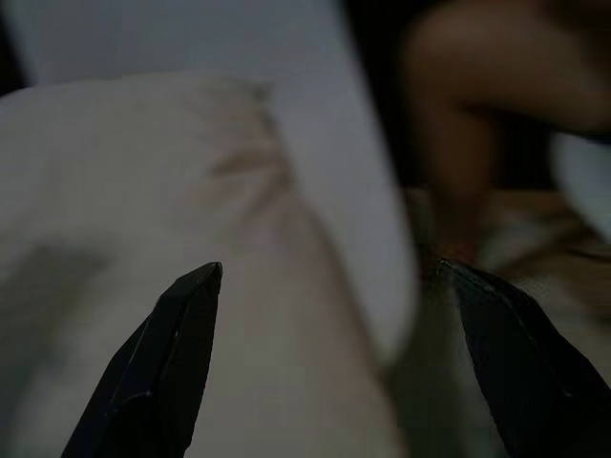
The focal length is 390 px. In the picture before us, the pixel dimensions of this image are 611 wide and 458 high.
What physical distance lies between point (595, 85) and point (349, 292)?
1.156ft

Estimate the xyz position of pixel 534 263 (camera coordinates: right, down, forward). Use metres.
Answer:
(0.523, 0.090, 0.884)

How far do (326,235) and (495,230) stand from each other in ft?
2.315

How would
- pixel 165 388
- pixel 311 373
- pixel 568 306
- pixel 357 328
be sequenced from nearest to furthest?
pixel 165 388 → pixel 311 373 → pixel 357 328 → pixel 568 306

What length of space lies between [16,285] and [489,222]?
0.955 m

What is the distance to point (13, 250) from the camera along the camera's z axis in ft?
0.991

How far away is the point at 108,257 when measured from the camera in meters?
0.298

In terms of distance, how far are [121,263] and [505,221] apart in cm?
92.3

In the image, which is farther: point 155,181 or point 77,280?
point 155,181

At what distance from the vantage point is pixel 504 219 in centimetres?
96.5

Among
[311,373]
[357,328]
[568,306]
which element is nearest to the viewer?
[311,373]

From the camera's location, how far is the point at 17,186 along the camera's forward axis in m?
0.337

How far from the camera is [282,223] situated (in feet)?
1.133

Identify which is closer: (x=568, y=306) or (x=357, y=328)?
(x=357, y=328)

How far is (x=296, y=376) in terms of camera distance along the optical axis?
25.7 centimetres

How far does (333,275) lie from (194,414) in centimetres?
25.9

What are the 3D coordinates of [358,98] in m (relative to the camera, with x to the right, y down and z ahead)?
(0.067, -0.159, 0.489)

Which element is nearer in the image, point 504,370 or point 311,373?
point 504,370

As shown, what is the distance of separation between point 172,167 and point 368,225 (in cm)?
21.7

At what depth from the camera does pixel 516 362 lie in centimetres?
7.9

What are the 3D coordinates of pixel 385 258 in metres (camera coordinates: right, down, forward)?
(0.085, 0.036, 0.415)

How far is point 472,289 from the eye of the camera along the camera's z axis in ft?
0.326

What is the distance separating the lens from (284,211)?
0.363 m
